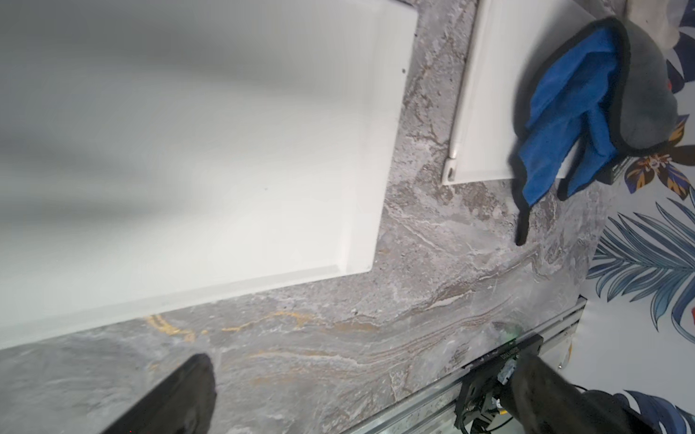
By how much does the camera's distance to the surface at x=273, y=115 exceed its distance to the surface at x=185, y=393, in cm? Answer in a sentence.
The gap is 6.3 cm.
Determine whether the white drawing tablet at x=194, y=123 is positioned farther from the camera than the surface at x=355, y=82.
no
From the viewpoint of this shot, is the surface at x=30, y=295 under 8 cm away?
no
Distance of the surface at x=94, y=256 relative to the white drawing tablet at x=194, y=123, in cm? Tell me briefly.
6.3 cm or so.
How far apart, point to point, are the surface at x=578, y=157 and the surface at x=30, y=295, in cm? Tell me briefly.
About 45.4 cm.
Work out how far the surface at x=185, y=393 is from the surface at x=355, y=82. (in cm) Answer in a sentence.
They're about 14.5 cm apart.
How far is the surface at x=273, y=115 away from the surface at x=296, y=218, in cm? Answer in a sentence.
I get 5.3 cm.
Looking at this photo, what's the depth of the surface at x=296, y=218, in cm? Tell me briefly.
Depth: 17.7 cm.
